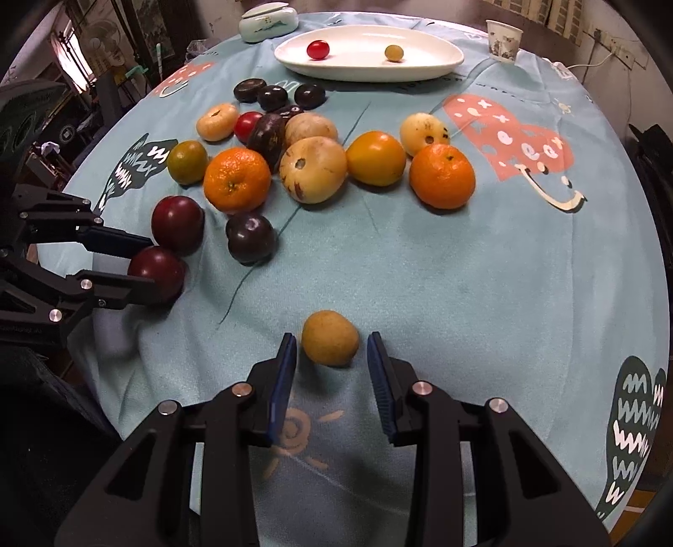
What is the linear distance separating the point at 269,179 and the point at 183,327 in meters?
0.11

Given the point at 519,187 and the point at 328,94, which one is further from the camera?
the point at 328,94

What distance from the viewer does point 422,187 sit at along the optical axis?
5.83 inches

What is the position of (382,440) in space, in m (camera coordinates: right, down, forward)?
(0.024, 0.079, 0.104)

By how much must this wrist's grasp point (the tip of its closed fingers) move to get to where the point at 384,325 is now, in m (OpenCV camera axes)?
(0.026, -0.010, 0.003)

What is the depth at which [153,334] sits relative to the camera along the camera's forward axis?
130mm

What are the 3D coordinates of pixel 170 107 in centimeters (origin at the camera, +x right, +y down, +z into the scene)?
(-25.4, -26.2, 28.1)

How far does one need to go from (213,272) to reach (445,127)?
0.19 metres

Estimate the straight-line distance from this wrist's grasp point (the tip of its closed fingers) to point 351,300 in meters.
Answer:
0.03

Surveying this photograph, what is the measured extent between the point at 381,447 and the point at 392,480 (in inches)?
0.75

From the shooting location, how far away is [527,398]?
10.2 centimetres

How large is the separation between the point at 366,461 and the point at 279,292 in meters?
0.10

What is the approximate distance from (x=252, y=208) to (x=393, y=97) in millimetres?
184

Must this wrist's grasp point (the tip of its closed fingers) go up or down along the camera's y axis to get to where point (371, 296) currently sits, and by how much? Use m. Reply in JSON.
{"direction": "up", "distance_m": 0.025}

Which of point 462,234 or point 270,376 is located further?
point 462,234

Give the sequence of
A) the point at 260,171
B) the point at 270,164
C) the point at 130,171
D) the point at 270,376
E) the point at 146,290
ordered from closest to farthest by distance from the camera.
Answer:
the point at 270,376, the point at 146,290, the point at 260,171, the point at 270,164, the point at 130,171

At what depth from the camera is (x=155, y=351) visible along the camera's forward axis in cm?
12.1

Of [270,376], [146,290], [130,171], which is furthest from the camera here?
[130,171]

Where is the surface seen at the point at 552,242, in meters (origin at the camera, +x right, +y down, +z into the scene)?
(0.161, -0.024, 0.137)

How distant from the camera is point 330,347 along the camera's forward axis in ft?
0.37

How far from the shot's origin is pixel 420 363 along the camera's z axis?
12.2cm

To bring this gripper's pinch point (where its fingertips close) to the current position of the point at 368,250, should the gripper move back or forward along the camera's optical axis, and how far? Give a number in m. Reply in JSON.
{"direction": "forward", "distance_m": 0.023}

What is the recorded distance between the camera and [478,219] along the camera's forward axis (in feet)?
0.50

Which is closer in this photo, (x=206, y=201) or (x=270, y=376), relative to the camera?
(x=270, y=376)

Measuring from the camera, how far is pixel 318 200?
15.8 cm

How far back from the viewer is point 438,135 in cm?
15.2

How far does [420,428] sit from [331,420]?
5.8cm
